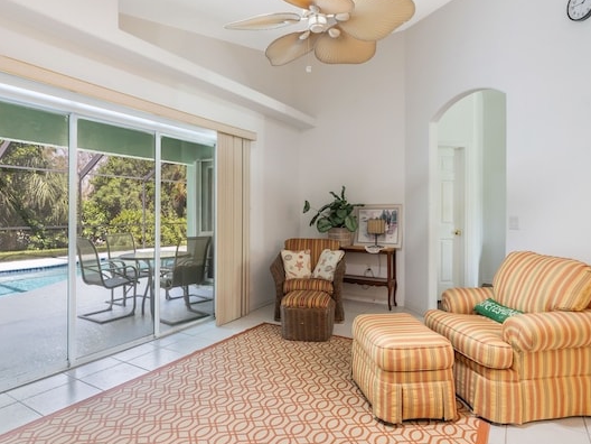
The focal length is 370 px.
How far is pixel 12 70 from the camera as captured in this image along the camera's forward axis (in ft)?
7.90

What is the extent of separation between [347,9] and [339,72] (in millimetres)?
3606

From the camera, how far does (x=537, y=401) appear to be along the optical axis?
226 centimetres

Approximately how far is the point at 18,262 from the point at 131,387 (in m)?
1.31

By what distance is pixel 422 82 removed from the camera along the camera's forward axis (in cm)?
454

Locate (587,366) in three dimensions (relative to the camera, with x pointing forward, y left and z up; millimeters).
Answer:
(2321, -1782, -879)

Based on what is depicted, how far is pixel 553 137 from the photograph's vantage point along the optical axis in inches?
117

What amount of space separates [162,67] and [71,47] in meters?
0.76

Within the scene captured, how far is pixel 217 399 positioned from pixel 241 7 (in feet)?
11.2

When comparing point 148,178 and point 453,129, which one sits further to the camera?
point 453,129

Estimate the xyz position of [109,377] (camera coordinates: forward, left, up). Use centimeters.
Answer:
(291, 149, -123)

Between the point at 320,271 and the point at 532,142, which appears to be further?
the point at 320,271

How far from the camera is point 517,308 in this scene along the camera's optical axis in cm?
267

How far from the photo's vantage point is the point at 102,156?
3.37 meters

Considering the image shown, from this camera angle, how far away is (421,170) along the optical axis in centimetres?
461

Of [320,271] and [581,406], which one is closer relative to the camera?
[581,406]

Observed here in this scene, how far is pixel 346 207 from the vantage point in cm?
505

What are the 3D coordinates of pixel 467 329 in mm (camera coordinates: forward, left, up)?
(2507, -1144, -712)

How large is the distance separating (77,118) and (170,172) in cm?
109

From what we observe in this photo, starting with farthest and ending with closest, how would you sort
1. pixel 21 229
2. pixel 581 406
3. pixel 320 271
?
pixel 320 271
pixel 21 229
pixel 581 406

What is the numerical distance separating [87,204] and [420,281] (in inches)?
150

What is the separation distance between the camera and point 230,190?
438 centimetres

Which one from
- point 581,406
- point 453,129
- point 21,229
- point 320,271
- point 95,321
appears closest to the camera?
point 581,406
